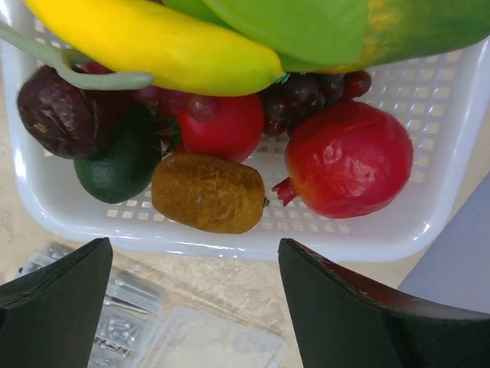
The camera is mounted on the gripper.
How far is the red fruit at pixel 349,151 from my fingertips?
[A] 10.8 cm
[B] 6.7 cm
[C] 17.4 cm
[A] 10.8 cm
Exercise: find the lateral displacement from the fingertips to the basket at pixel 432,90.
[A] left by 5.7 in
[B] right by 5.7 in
[B] right by 5.7 in
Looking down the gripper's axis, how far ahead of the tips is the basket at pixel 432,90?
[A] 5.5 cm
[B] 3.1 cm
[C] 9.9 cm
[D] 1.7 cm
[C] 9.9 cm
